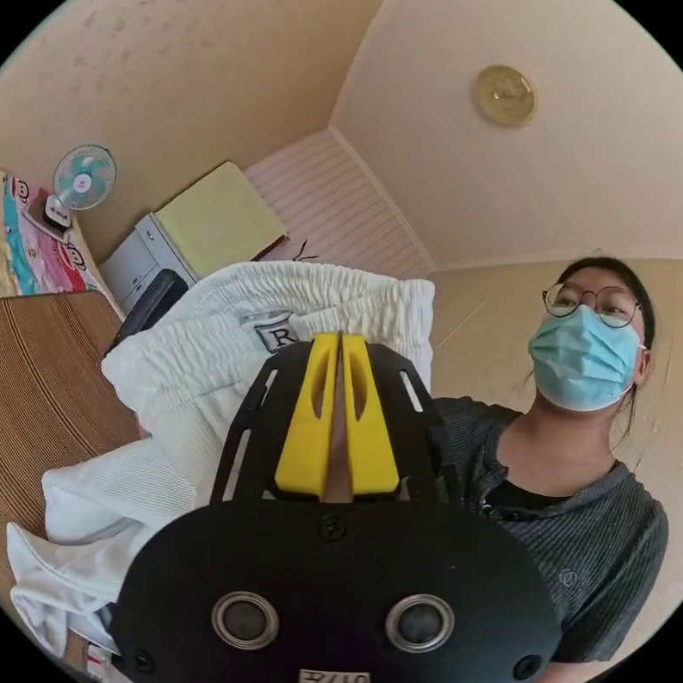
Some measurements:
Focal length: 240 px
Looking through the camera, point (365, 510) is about 50 millimeters away.
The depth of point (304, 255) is 2177 millimeters.
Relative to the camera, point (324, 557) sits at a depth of 40 millimeters.
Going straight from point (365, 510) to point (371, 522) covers 3 millimeters.
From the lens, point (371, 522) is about 47 millimeters away.
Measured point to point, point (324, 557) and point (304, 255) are 2327 millimeters apart.
